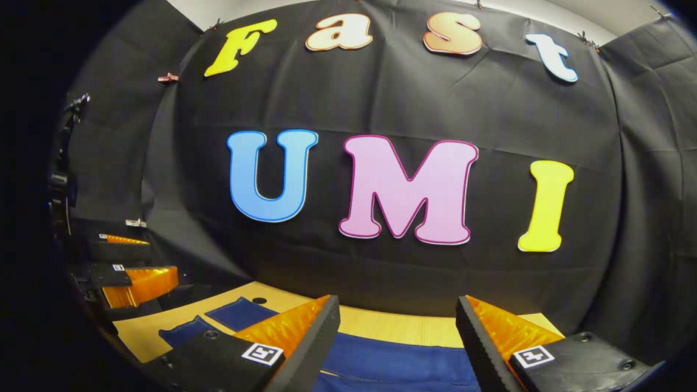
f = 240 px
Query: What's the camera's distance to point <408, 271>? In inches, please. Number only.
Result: 23.4
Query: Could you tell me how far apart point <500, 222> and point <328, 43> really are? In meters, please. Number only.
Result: 0.809
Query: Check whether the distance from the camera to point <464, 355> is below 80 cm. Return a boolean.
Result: true
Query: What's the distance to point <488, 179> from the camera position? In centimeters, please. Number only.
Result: 50.9
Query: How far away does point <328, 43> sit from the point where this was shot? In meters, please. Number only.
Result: 0.630
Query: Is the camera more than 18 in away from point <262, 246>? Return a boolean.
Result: true
